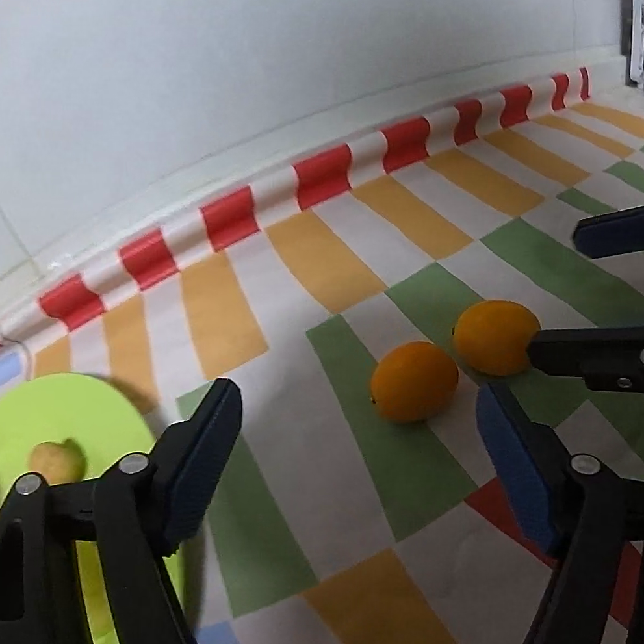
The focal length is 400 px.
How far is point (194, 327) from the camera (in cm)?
22.4
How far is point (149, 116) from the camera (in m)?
0.22
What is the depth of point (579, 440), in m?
0.14
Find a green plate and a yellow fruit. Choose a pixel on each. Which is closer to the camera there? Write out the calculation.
Green plate: pixel (58, 407), depth ≈ 17.3 cm
Yellow fruit: pixel (415, 380), depth ≈ 14.8 cm
Comparison: 14.8 < 17.3
Answer: yellow fruit
